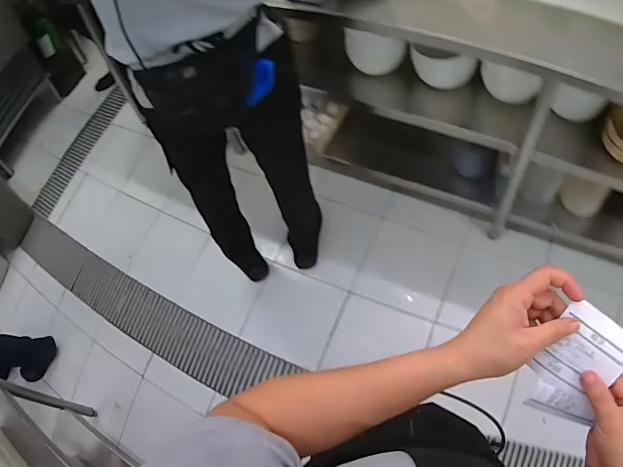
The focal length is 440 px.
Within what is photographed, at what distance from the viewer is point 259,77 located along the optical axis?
810mm

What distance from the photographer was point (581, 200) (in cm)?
119.0

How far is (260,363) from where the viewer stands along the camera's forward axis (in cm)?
152.4

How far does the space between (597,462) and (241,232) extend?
1.295 metres

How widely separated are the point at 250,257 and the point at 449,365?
1287 mm

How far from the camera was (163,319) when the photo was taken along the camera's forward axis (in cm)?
162.8

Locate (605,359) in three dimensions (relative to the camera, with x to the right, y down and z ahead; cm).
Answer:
(24.1, 11.3, 30.4)

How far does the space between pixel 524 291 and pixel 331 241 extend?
51.67 inches

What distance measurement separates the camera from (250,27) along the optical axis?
76.6 cm

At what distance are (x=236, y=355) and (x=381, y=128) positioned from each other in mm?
1049

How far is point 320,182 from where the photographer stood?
5.578ft

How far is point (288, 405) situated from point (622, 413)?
279mm

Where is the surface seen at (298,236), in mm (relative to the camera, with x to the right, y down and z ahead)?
(-45, 9, 1494)

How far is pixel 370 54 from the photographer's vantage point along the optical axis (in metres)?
1.177

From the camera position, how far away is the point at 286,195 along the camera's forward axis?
4.312 ft

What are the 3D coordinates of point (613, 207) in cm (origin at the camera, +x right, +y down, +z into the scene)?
(95.9, -8.5, 117.8)

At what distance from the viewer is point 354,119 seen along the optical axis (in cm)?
190.5
